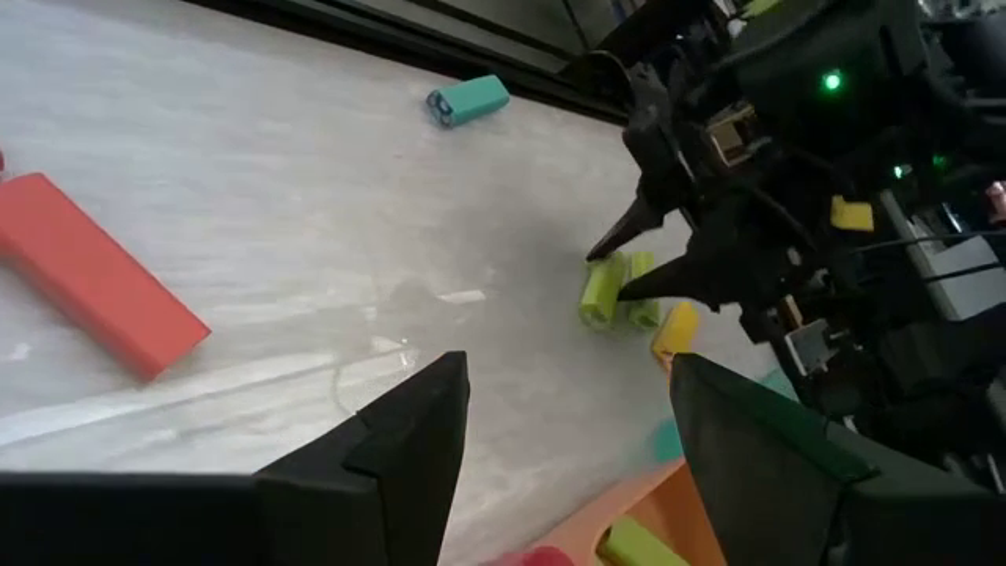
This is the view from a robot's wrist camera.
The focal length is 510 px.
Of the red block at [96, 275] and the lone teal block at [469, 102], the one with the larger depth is the lone teal block.
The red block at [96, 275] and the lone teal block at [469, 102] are 0.25 meters apart.
